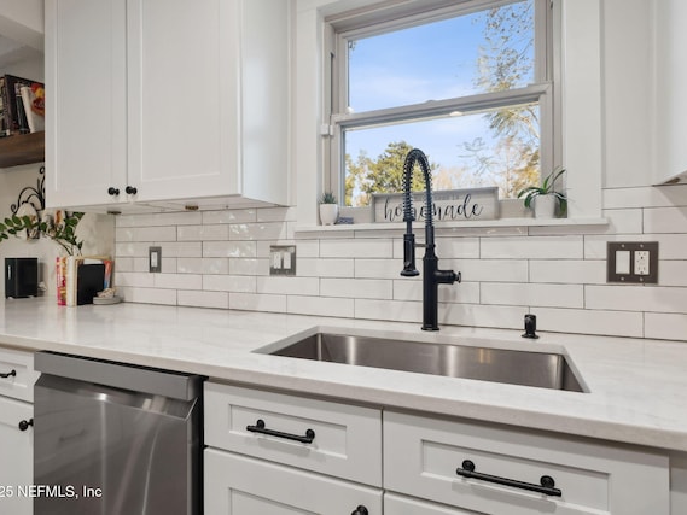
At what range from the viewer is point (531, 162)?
1.41 metres

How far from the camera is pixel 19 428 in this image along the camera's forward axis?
1293 millimetres

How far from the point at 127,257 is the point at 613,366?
219cm

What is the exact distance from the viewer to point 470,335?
4.00ft

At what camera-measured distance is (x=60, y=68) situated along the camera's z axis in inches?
70.4

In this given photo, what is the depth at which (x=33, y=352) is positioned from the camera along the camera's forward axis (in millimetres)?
1291

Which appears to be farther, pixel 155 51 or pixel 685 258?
pixel 155 51

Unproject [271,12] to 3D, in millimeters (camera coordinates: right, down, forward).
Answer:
(-289, -985, 1555)

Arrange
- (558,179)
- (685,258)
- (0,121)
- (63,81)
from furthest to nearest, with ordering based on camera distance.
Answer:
(0,121)
(63,81)
(558,179)
(685,258)

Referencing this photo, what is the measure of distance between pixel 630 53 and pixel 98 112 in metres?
2.02

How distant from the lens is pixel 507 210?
1404mm

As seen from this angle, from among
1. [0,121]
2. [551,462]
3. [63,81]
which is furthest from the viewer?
[0,121]

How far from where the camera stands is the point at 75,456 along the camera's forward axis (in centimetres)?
115

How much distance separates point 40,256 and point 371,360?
90.3 inches

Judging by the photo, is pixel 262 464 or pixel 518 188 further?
pixel 518 188

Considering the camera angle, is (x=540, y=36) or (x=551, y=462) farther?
(x=540, y=36)

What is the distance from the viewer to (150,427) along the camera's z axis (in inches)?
39.9

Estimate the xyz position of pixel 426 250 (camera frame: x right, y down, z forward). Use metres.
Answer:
(0.28, -0.02, 1.29)

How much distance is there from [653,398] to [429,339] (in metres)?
0.63

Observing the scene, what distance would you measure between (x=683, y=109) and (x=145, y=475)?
5.43ft

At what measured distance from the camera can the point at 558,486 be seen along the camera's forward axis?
0.67 m

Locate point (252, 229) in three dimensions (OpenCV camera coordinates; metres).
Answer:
(-0.41, -0.13, 1.77)

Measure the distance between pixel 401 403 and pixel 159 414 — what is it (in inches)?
25.5
